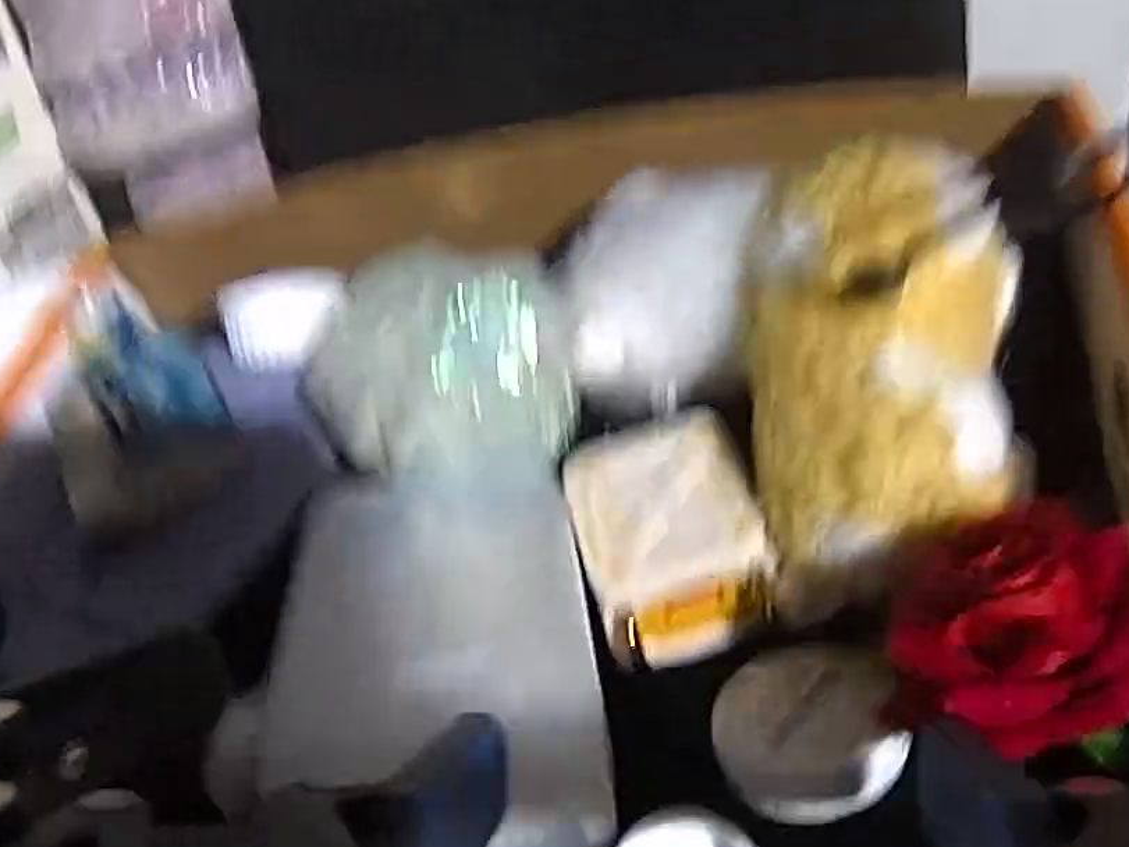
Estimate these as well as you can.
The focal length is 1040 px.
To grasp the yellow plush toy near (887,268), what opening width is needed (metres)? 0.053 metres.
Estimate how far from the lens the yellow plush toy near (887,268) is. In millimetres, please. 210 millimetres.
